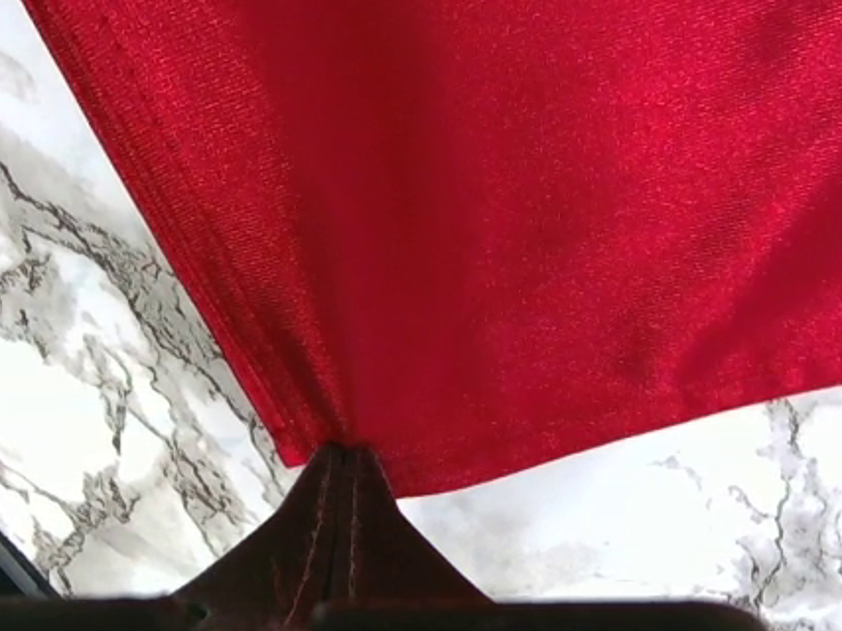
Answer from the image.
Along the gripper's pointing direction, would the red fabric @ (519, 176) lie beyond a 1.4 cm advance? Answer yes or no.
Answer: yes
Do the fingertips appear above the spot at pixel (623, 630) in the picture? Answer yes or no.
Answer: Yes.
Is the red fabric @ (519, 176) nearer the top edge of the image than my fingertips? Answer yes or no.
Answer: Yes.
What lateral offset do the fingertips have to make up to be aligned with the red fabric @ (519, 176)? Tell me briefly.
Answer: To be in line with the red fabric @ (519, 176), the fingertips should slide 3.2 cm right.
